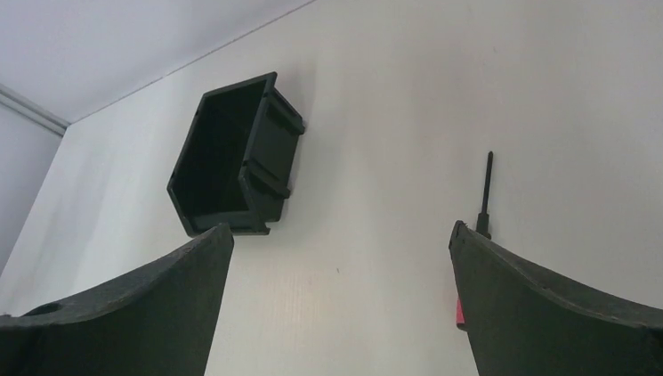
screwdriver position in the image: (485, 185)
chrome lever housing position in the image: not found
